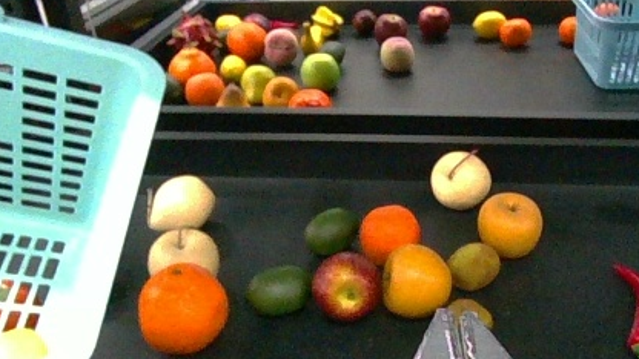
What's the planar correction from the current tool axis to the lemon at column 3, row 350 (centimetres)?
It's 29.1 cm left and 24.1 cm down.
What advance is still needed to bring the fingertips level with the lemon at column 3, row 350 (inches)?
Something like 9.5 in.
